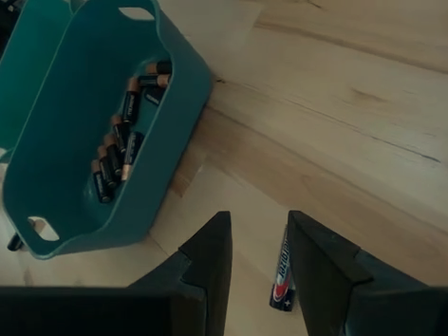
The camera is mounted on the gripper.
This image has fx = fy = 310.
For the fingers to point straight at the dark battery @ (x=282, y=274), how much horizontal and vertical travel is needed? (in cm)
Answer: right by 2.1cm, down by 6.1cm
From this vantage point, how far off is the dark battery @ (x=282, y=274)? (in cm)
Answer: 17.8cm
